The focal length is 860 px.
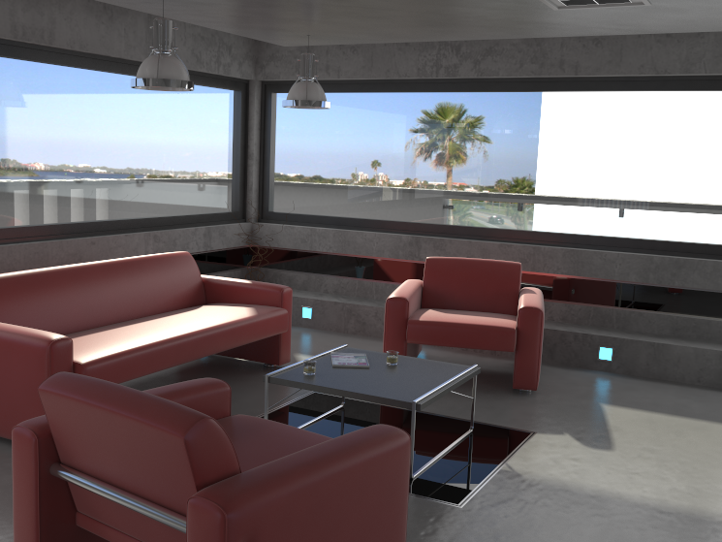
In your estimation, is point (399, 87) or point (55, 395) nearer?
point (55, 395)

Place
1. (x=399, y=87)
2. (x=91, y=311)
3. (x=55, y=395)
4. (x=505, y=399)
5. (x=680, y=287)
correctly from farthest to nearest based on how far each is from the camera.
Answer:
(x=399, y=87) > (x=680, y=287) > (x=505, y=399) > (x=91, y=311) > (x=55, y=395)

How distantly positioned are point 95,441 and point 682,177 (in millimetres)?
5940

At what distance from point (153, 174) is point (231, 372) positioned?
2273 millimetres

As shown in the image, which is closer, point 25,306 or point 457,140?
point 25,306

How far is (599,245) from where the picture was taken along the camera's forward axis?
774 cm

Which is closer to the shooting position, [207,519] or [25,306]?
[207,519]

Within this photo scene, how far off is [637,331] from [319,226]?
3.30 meters

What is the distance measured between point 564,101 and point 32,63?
4.53 metres

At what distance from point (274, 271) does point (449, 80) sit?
2.67m

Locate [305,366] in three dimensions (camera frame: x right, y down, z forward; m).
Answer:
(-0.33, 0.57, 5.06)

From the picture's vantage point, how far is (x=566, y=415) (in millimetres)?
5976

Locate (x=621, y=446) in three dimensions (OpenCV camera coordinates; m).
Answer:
(1.60, 1.08, 5.37)

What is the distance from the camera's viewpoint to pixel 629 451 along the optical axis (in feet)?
17.3

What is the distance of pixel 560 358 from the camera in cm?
747

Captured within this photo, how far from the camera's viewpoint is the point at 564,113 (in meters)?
7.82

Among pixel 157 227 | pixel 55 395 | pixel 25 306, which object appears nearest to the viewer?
pixel 55 395

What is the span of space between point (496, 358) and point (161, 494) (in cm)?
513

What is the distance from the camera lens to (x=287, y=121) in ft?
29.8

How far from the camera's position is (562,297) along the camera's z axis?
780 centimetres

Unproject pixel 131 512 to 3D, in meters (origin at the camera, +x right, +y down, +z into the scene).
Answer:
(-0.82, 0.86, 3.00)

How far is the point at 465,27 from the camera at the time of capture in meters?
6.20

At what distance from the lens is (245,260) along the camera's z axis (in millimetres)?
9135
